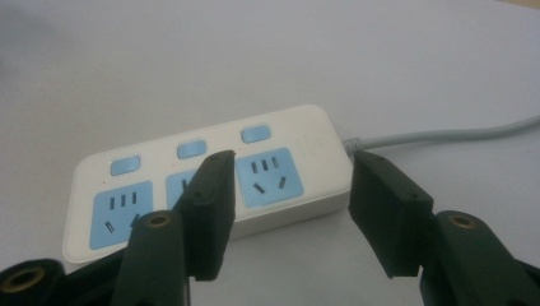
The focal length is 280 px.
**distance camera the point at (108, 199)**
16.0 cm.

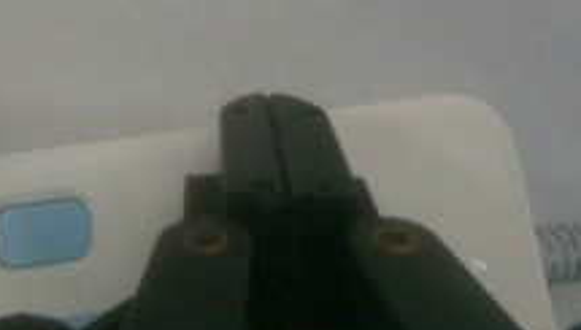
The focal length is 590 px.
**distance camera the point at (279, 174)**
8.2 cm.

